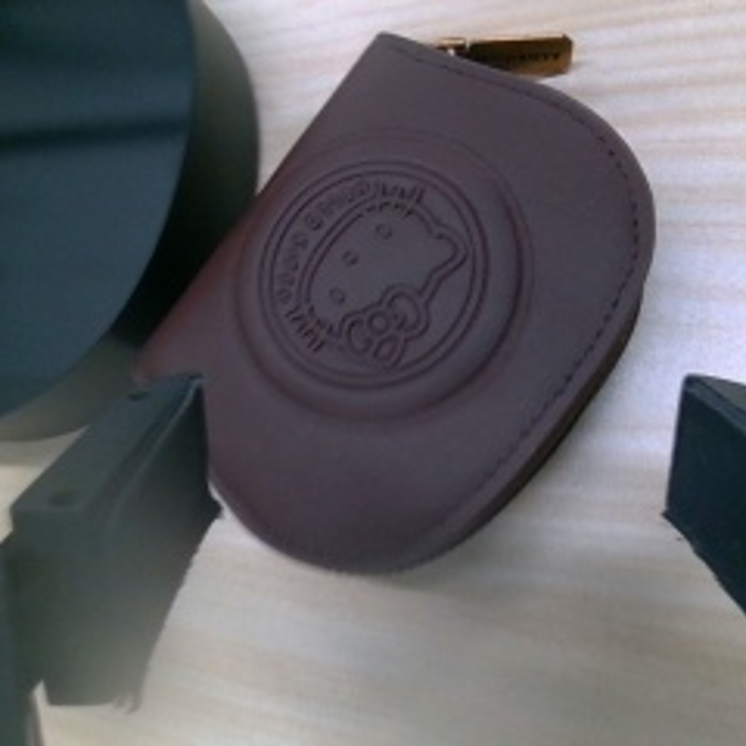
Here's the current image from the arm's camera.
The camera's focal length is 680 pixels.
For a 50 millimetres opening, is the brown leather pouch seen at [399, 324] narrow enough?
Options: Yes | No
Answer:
No
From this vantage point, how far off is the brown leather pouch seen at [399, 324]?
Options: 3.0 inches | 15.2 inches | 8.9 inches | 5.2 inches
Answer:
5.2 inches
